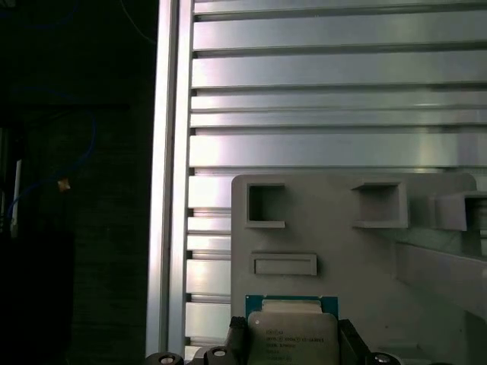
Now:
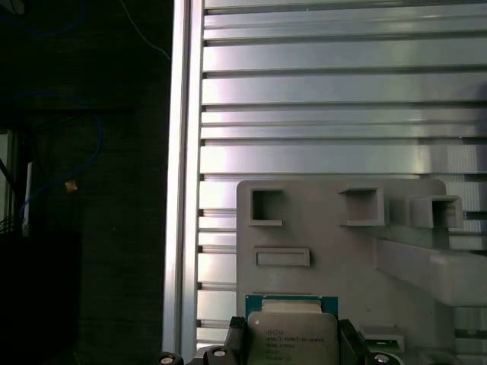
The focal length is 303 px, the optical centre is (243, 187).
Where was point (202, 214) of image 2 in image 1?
[192, 214]
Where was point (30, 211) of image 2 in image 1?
[18, 211]
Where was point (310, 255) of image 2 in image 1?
[317, 263]
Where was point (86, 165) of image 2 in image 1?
[79, 163]
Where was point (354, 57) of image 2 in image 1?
[368, 32]
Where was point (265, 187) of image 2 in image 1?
[265, 182]
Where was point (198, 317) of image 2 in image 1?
[186, 334]
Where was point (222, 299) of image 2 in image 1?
[214, 313]
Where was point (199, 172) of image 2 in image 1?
[189, 165]
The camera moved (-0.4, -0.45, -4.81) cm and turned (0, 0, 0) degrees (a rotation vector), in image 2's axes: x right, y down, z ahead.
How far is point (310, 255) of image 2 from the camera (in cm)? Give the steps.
In image 1: (317, 263)
Lens distortion: small
With the camera's turn undone = (317, 263) rotated by (0, 0, 0) degrees = (317, 263)
Parallax in y = 263 - 255 = 8 px, too small to triangulate
Depth ≈ 32.1 cm
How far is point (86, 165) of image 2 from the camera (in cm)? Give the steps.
In image 1: (79, 163)
Lens distortion: small
With the camera's turn undone = (79, 163) rotated by (0, 0, 0) degrees = (79, 163)
Parallax in x = 79 - 86 = -7 px, too small to triangulate
Depth ≈ 135.6 cm
